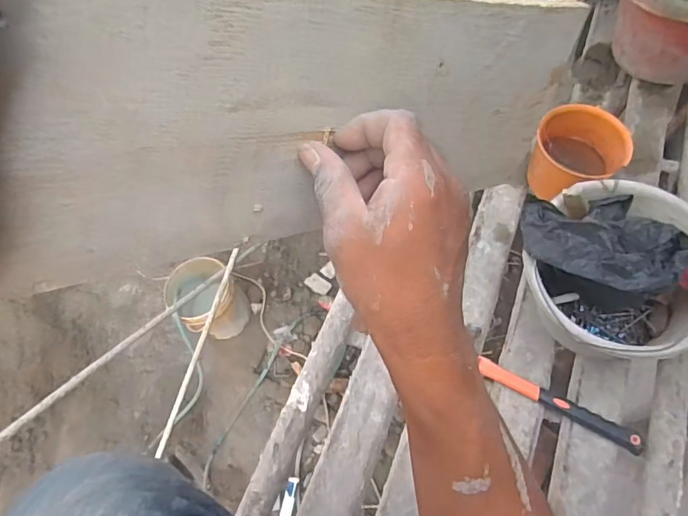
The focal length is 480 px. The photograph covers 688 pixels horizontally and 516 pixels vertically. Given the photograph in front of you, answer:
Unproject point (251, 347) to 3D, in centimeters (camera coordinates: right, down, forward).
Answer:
(-44.3, 43.0, 236.3)

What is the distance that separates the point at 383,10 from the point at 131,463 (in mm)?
316

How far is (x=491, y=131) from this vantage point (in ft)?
1.21

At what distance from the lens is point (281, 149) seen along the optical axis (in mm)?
276

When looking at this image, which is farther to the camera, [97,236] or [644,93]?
[644,93]

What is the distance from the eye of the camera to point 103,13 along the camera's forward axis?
0.19 m

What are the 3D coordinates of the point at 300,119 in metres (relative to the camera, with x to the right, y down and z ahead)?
(-0.025, -0.079, 0.270)

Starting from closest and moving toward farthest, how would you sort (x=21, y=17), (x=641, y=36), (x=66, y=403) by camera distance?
(x=21, y=17), (x=641, y=36), (x=66, y=403)

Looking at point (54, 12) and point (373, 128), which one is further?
point (373, 128)

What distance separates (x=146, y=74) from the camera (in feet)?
0.70

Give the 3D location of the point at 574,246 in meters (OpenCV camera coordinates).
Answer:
(0.280, -0.014, 0.573)

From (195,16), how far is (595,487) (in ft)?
2.29

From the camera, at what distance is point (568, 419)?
2.201ft

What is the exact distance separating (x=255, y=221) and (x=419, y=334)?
12.6cm

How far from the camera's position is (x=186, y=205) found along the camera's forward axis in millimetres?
269

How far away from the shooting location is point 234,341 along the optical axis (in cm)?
236.1

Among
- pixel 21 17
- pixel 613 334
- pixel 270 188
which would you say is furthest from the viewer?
pixel 613 334

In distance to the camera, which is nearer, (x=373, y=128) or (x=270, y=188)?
(x=373, y=128)

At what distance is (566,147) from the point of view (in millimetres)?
781

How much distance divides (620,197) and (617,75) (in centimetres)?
44.5

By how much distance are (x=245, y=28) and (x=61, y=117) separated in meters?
0.09

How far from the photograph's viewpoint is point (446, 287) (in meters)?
0.24
